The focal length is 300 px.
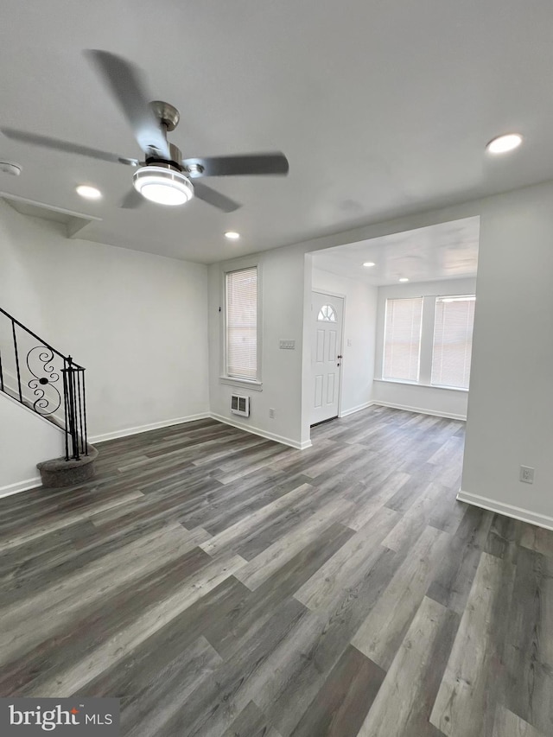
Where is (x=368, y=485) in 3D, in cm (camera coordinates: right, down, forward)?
(94, 119, 308)

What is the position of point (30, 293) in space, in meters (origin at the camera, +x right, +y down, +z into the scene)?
(-2.88, -0.88, 3.53)

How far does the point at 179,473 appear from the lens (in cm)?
329

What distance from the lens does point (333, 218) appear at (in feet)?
9.91

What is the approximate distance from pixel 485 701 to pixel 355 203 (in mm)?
3176

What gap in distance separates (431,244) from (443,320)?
268 centimetres

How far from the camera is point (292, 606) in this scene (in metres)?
1.69

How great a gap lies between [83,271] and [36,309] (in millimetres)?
739

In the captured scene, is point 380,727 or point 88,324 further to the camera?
point 88,324

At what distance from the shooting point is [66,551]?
6.88 ft

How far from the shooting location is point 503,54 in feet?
4.09

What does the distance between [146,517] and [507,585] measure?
2.60 m

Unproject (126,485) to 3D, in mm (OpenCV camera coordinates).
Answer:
(-1501, 1168, 3016)

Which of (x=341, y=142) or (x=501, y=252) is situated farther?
(x=501, y=252)

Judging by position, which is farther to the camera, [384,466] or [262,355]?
[262,355]

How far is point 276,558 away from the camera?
2053 mm

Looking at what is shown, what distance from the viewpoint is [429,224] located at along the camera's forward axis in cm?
282

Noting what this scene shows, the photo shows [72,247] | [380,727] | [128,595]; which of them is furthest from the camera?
[72,247]

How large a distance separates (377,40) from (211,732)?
277cm

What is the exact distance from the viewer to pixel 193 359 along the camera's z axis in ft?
17.2

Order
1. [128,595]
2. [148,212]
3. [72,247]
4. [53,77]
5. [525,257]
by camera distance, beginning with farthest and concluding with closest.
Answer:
[72,247]
[148,212]
[525,257]
[128,595]
[53,77]

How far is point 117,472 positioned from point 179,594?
193 centimetres

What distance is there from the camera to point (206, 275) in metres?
5.27
